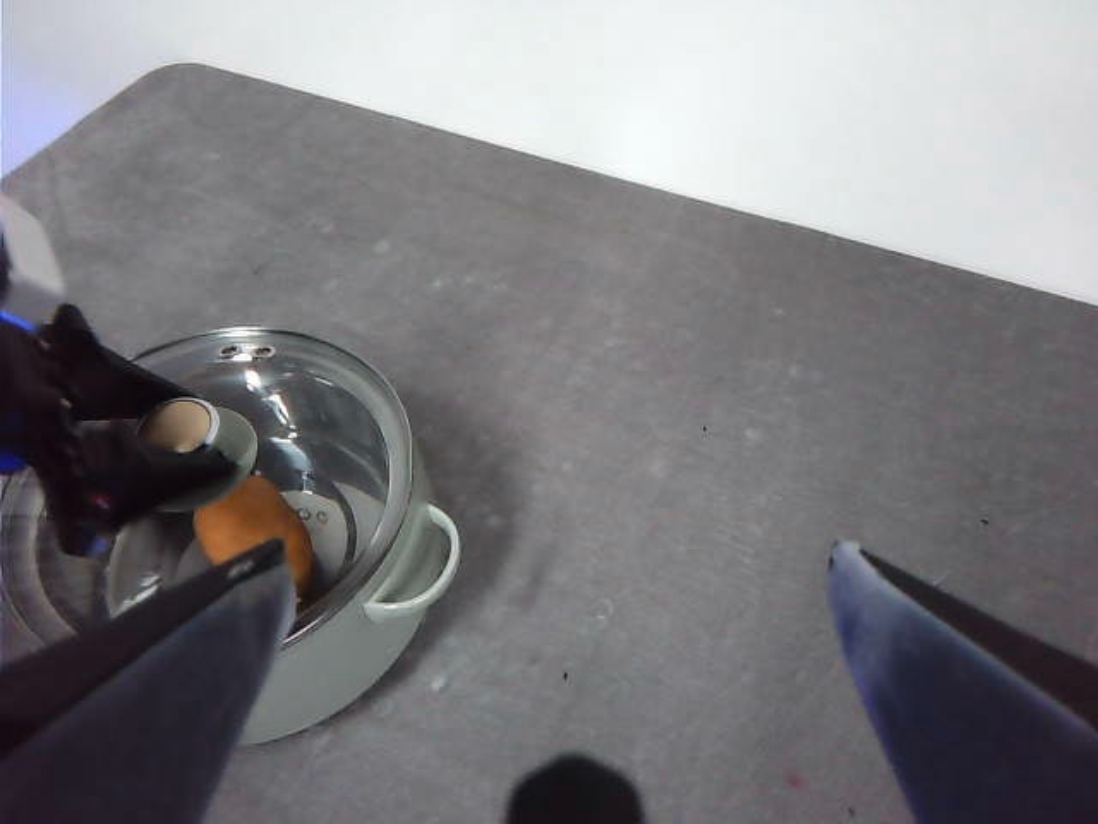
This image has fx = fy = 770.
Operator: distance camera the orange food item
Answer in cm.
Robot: About 47.8 cm
